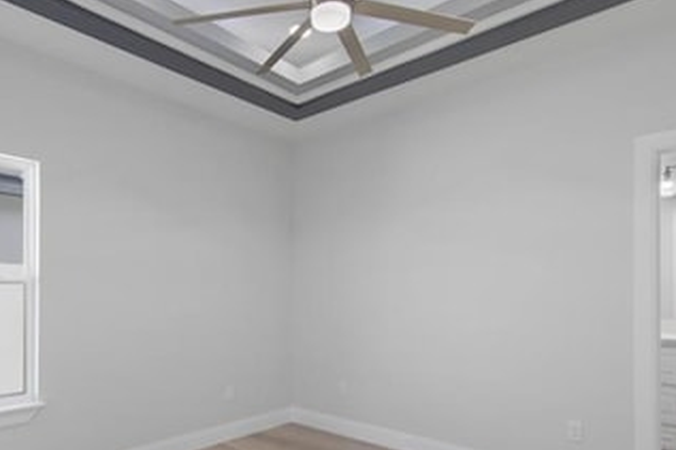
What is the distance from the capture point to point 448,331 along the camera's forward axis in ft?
12.2

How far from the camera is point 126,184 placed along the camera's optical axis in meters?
3.42

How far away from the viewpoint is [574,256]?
3271 millimetres

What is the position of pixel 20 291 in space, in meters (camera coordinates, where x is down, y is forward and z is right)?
(0.41, 2.85, -1.99)

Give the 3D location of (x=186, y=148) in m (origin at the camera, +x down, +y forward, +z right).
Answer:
(-0.58, 3.88, -1.22)

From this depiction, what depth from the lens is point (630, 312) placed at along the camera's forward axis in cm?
304

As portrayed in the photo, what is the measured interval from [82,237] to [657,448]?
3687 millimetres

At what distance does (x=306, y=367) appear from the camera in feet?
14.9

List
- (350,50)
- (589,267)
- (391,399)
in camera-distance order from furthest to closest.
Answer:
(391,399)
(589,267)
(350,50)

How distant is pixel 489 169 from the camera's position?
3.68 meters

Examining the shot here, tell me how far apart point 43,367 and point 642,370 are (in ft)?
11.6

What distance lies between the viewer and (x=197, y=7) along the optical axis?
10.2 feet

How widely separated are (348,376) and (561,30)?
9.49 ft

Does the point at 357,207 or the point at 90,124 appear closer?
the point at 90,124

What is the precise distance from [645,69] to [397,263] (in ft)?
6.41

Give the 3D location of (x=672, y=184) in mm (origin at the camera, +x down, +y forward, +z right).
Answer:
(-295, 4573, 2754)

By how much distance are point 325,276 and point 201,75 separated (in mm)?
2010

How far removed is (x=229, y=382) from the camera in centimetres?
402

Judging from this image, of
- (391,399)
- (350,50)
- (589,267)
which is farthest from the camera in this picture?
(391,399)

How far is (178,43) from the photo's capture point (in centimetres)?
311

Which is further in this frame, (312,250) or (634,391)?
(312,250)

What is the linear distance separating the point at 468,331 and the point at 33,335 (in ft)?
9.56
